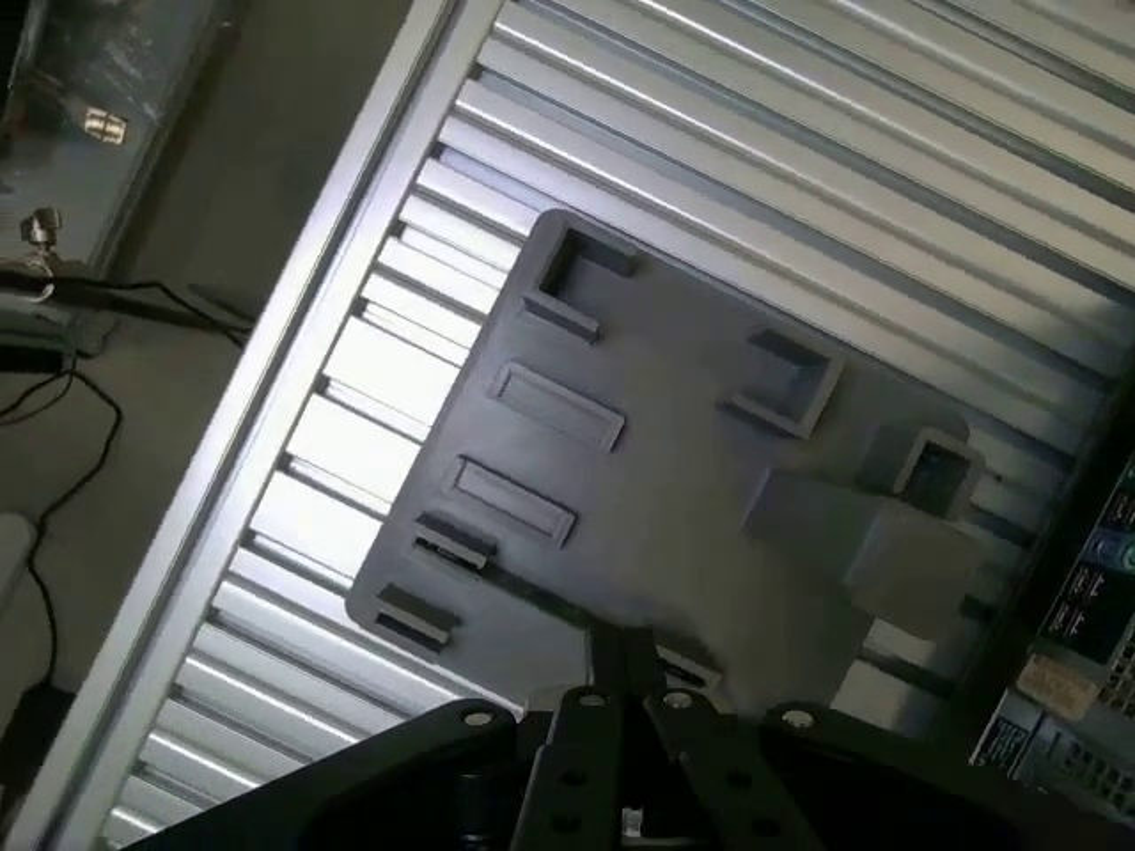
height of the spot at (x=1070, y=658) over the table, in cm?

around 3.8 centimetres

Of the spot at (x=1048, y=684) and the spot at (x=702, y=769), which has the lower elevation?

the spot at (x=1048, y=684)

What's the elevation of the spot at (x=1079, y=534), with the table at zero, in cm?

around 1.6 centimetres

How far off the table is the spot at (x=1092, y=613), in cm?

around 3.8 centimetres

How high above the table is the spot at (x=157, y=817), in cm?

around 0.0 centimetres

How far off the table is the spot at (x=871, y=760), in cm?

around 22.9 centimetres

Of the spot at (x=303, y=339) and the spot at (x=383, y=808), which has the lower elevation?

the spot at (x=303, y=339)

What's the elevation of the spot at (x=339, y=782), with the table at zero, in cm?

around 23.6 centimetres

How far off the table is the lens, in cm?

around 32.0 centimetres

